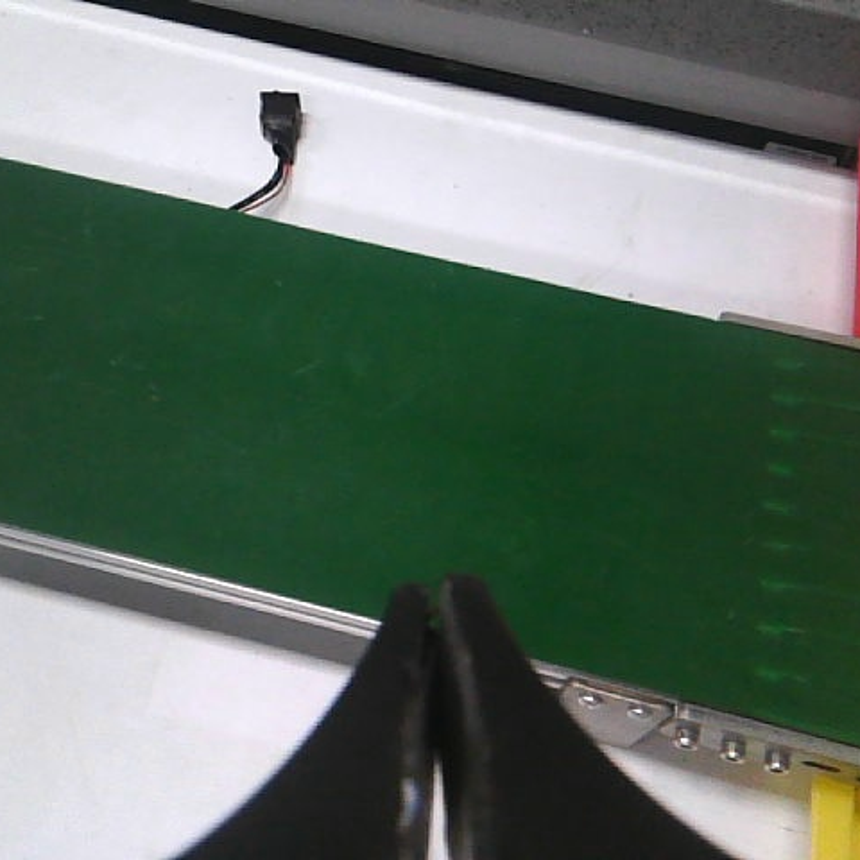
What's the distance to the glossy green conveyor belt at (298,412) from the camera position in centimetres?
Answer: approx. 31.9 cm
Please report the left/right offset of the glossy green conveyor belt from the gripper. Measure in centimetres.
Answer: left: 5.3 cm
